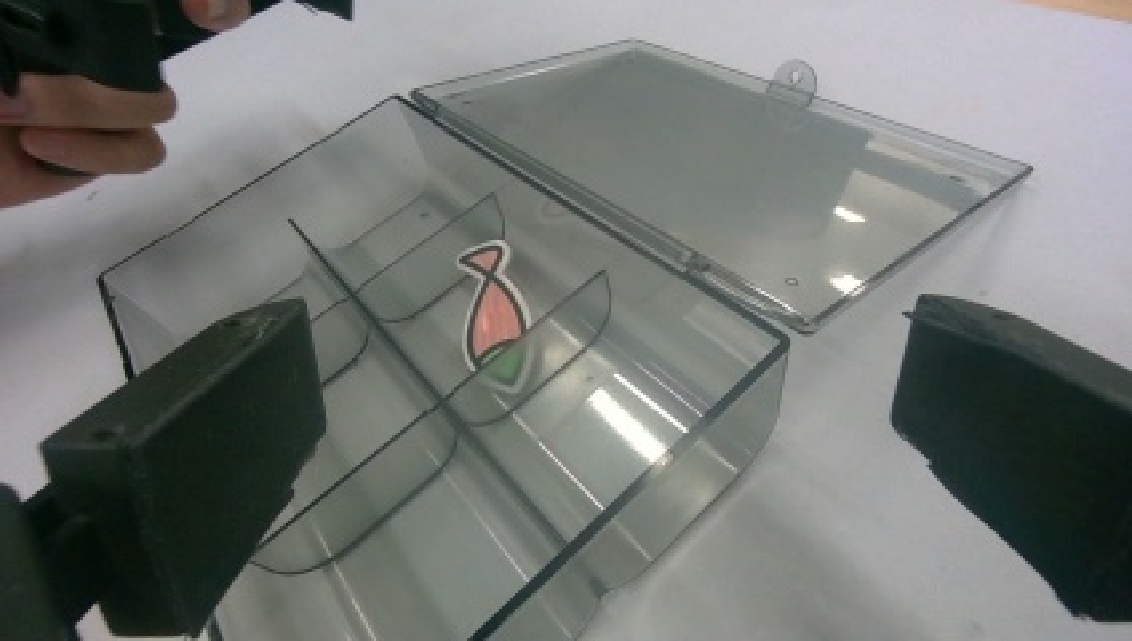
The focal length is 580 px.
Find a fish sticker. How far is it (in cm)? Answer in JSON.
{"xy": [497, 324], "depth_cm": 18.9}
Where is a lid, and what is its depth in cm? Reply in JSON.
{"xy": [772, 188], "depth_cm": 21.1}
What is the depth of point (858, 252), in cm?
18.5
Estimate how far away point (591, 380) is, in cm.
17.8
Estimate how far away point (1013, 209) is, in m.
0.182
